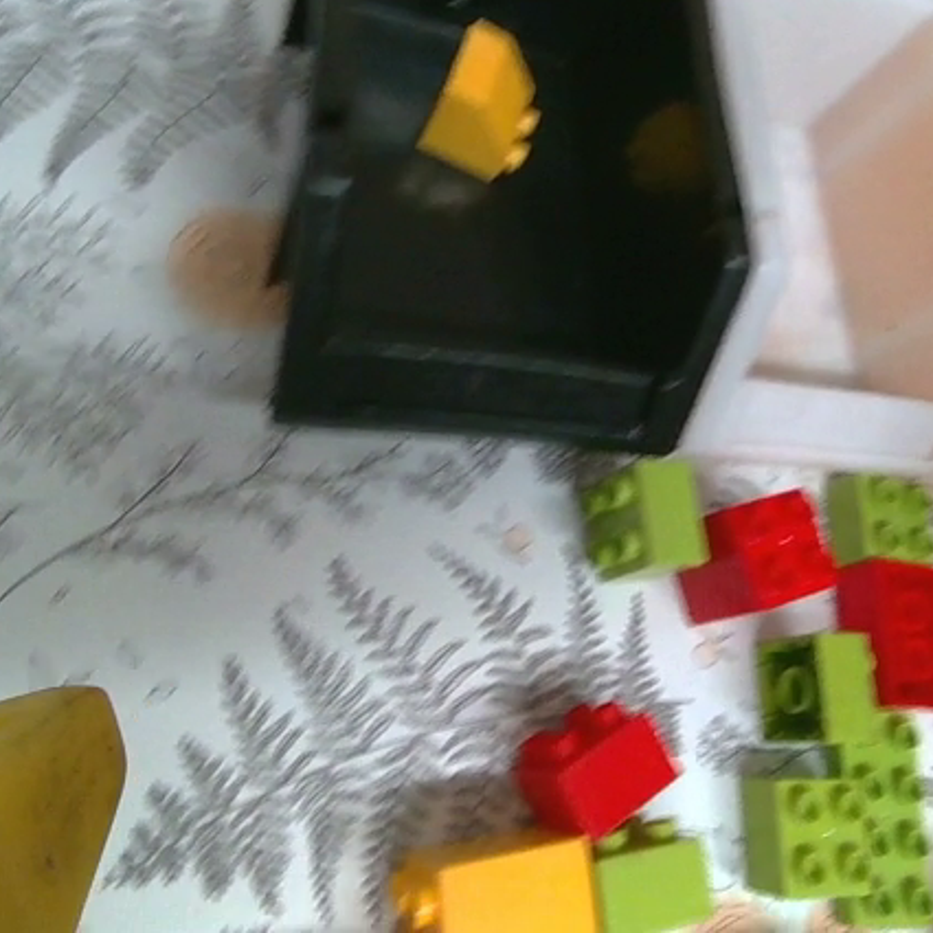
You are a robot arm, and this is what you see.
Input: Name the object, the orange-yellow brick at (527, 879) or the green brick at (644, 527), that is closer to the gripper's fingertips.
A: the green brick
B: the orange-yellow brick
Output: B
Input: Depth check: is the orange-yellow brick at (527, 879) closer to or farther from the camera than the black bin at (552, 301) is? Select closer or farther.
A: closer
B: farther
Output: A
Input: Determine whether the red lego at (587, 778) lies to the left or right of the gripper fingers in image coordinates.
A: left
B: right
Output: B
